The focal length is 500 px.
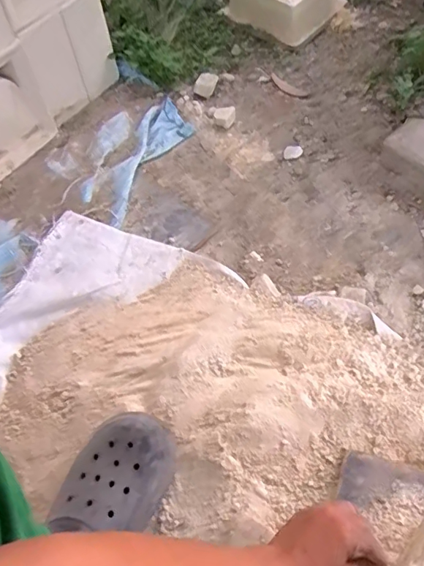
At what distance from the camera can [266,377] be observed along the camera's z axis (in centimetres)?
65.7

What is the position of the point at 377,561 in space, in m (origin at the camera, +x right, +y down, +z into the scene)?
(0.169, 0.285, 0.496)

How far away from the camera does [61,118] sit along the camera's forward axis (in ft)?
3.545

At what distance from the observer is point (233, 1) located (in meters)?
1.273

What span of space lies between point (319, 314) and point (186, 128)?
0.551 meters

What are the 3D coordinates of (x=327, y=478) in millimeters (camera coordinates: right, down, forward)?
(139, 236, 589)

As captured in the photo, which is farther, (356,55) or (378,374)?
(356,55)

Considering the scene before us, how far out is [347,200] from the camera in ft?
2.971

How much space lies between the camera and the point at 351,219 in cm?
88.5

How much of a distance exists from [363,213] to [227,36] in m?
0.657

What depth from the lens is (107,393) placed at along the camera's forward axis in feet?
2.218

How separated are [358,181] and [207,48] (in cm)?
55.1

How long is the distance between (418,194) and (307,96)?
0.375 meters

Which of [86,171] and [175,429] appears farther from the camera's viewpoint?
[86,171]

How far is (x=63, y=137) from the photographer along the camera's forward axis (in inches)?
42.05

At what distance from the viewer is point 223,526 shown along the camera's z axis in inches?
22.70

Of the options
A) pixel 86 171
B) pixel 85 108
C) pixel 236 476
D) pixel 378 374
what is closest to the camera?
pixel 236 476

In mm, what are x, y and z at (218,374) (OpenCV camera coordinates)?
(9, 121, 662)

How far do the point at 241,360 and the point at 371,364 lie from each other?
17.7 cm

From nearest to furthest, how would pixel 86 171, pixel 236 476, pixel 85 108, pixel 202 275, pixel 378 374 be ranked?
1. pixel 236 476
2. pixel 378 374
3. pixel 202 275
4. pixel 86 171
5. pixel 85 108

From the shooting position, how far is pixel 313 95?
3.642ft

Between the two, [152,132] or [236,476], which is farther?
[152,132]

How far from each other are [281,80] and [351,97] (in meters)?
0.172
